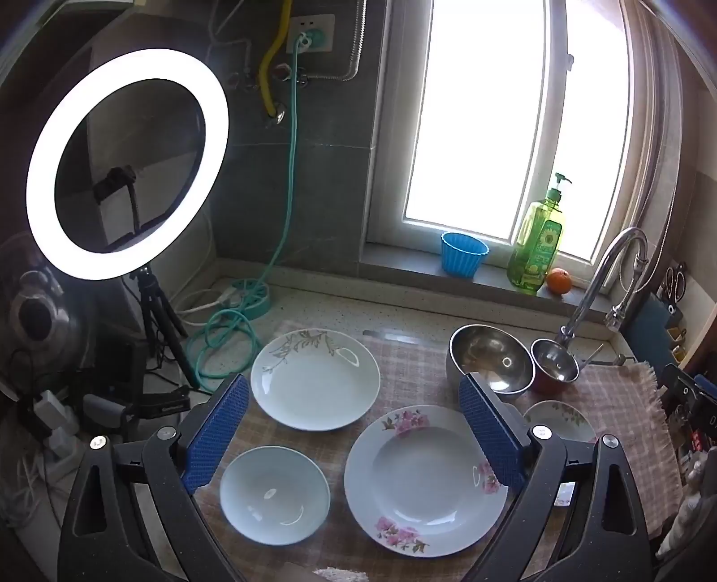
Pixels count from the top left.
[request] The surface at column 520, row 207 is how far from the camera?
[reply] 57 centimeters
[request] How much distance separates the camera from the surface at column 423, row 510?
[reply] 24 centimeters
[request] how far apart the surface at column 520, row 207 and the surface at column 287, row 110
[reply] 57 centimeters
